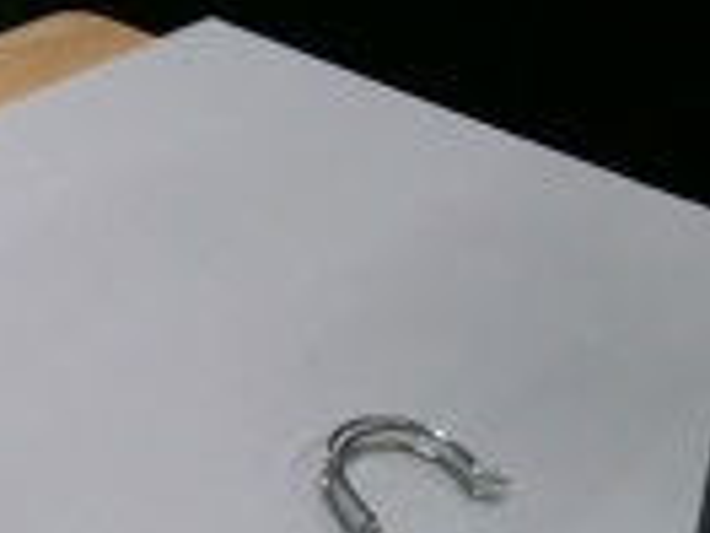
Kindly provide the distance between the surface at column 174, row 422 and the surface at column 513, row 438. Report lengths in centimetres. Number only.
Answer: 11.2
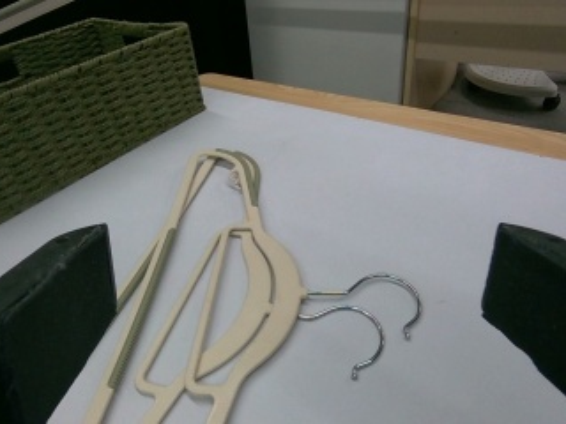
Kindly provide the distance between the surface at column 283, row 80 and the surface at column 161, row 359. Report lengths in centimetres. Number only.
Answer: 170.2
